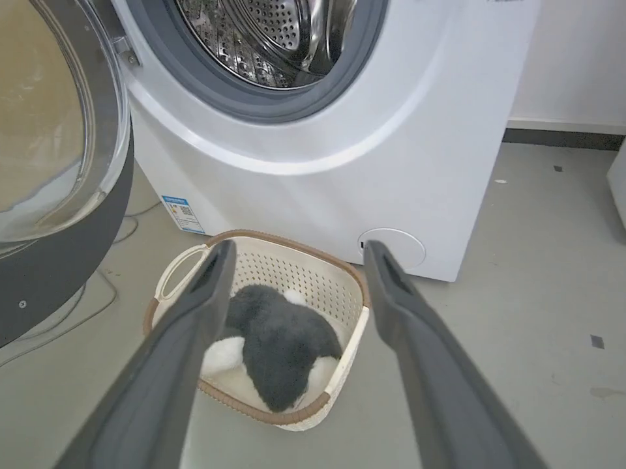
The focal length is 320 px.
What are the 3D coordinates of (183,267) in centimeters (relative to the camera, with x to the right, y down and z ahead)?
(-21.7, 5.5, 52.4)

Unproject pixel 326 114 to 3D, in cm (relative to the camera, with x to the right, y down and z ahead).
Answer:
(1.7, -16.2, 43.0)

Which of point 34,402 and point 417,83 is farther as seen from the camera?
point 34,402

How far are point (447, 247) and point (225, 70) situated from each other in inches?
17.68

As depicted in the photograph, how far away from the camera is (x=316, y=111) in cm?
43.4

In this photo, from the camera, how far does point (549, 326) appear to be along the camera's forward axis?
0.534 meters

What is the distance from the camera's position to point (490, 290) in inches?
23.24

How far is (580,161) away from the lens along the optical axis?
788 mm

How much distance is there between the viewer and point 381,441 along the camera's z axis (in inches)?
17.63

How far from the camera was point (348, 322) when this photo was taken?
0.483 meters

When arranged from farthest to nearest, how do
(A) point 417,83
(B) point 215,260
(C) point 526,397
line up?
(C) point 526,397 > (A) point 417,83 > (B) point 215,260

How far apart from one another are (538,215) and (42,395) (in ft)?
3.400

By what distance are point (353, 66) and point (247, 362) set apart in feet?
1.343

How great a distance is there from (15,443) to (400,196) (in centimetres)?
75.0

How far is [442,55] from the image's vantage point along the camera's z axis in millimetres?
328

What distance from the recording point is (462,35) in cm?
30.5

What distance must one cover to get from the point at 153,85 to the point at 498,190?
74.2 centimetres

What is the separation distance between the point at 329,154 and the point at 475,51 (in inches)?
8.54

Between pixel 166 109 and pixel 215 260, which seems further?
pixel 166 109

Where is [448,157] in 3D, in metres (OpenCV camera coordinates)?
(0.166, -0.096, 0.402)

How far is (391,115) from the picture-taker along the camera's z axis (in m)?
0.401

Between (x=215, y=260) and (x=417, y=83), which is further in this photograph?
(x=417, y=83)

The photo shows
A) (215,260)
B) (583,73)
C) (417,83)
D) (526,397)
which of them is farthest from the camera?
(583,73)
